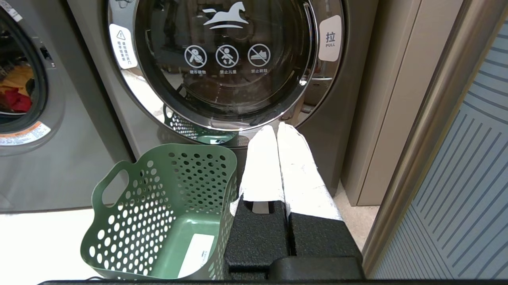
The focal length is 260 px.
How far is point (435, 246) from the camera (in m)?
0.328
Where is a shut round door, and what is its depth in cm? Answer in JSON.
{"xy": [226, 59], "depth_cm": 60.7}
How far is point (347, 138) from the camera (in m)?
0.782
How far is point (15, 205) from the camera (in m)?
0.926
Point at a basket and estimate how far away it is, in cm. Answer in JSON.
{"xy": [159, 213], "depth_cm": 80.5}
